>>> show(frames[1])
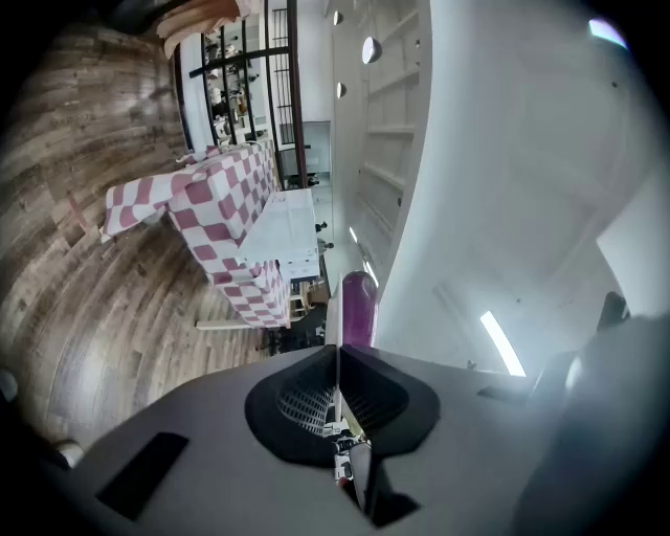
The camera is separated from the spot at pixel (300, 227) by 56.1 centimeters.
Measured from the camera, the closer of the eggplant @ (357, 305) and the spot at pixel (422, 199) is the eggplant @ (357, 305).
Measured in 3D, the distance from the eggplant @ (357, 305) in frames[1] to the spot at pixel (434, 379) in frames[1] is 9.3 centimeters.
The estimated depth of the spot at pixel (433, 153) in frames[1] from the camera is 131.6 centimeters.
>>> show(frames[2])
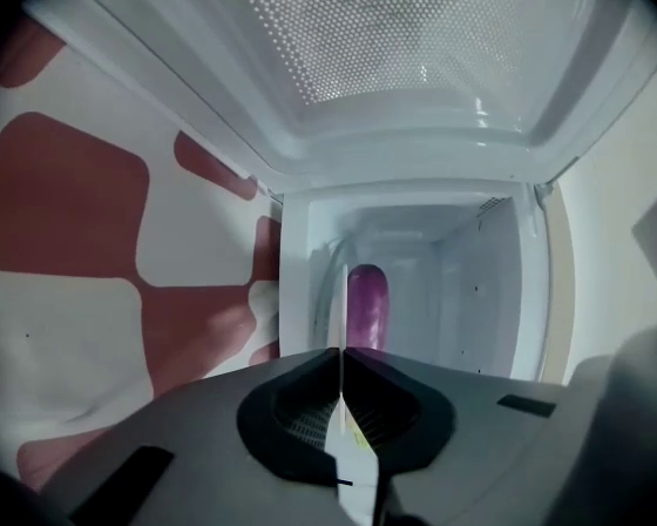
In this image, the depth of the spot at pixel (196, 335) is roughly 10.7 centimeters.
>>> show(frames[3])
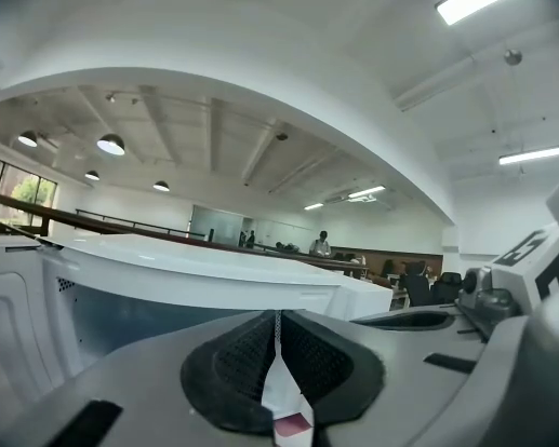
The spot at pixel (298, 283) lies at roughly 18.4 centimeters from the camera.
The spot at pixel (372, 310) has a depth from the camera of 20.0 centimeters.
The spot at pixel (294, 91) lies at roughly 124.1 centimeters from the camera.
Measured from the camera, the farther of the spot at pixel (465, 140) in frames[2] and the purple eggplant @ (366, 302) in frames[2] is the purple eggplant @ (366, 302) in frames[2].
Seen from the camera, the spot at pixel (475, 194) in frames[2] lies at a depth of 11.1 centimeters.
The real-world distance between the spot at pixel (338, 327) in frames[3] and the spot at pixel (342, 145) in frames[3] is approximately 188.1 centimeters.
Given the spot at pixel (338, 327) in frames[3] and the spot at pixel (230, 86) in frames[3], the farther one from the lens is the spot at pixel (230, 86) in frames[3].
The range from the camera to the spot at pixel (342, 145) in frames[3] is 160.0 centimeters.
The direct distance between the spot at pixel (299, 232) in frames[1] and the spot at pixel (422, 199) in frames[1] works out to 181.4 centimeters.
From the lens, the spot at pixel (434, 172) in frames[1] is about 146.8 centimeters away.
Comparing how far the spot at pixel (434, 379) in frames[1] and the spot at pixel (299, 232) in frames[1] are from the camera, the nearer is the spot at pixel (434, 379) in frames[1].
